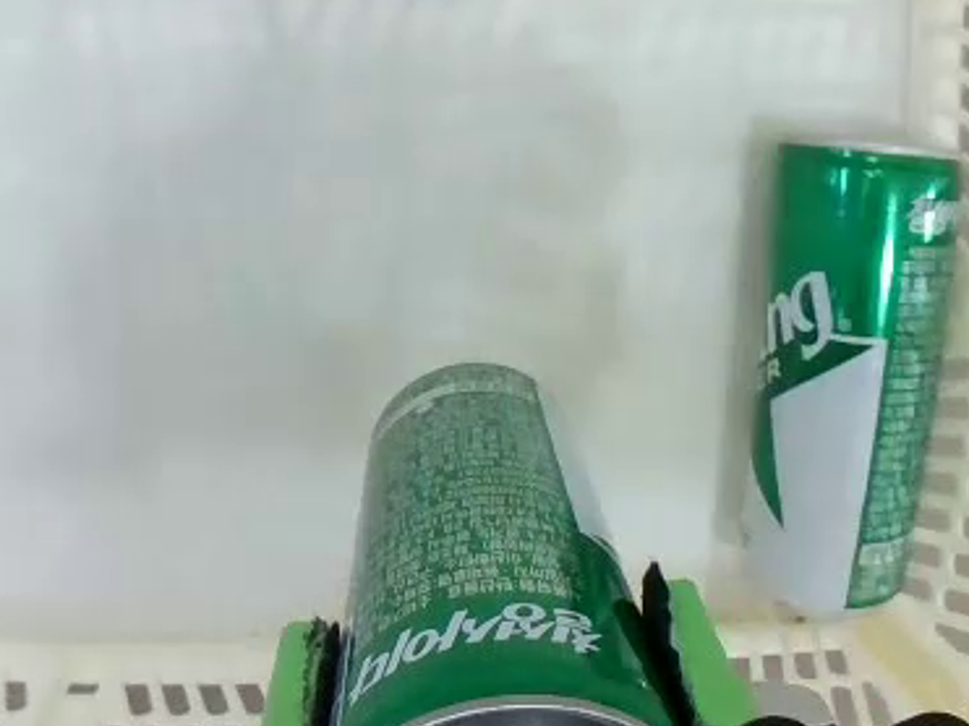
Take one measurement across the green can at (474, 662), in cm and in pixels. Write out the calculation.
True size ≈ 4.5 cm
Endpoints: (344, 651), (659, 679)
Apparent size = √((659 − 344)² + (679 − 651)²) = 316 px
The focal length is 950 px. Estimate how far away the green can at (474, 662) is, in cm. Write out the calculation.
Distance = focal length × true size ÷ apparent size = 950 × 4.5 ÷ 316 = 13.5 cm
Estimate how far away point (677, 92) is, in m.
0.252
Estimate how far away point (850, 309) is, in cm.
22.7
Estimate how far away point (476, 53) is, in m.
0.244
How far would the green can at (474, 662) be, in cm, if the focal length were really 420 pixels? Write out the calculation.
Distance = focal length × true size ÷ apparent size = 420 × 4.5 ÷ 316 = 6.0 cm
